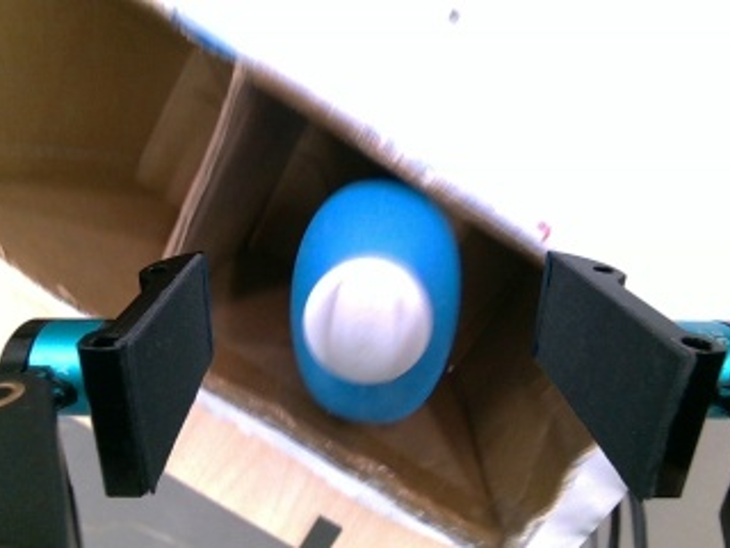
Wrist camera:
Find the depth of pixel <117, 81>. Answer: about 25 centimeters
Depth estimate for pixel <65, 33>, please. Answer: about 20 centimeters
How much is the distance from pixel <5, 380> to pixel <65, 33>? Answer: about 19 centimeters
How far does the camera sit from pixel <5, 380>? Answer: about 6 centimeters
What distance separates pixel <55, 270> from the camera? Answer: about 16 centimeters
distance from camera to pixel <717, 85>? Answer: about 29 centimeters
